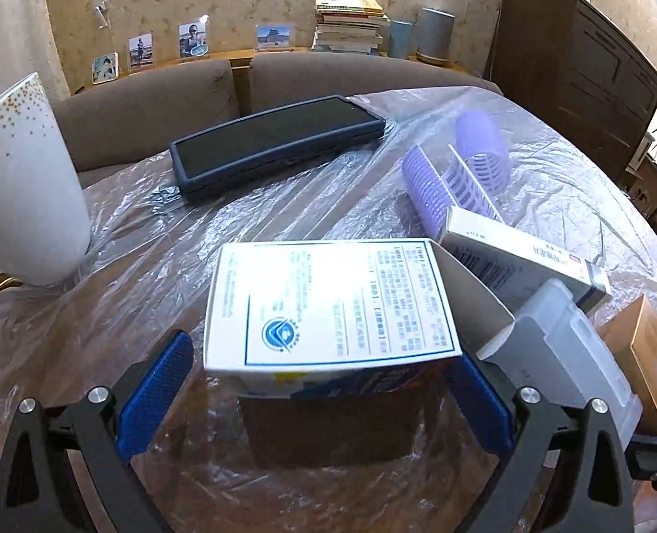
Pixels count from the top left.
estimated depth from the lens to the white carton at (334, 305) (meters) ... 0.086
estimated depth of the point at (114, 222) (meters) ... 0.155
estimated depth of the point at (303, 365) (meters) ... 0.076
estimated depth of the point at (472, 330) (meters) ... 0.099
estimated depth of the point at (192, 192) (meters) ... 0.161
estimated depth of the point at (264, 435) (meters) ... 0.100
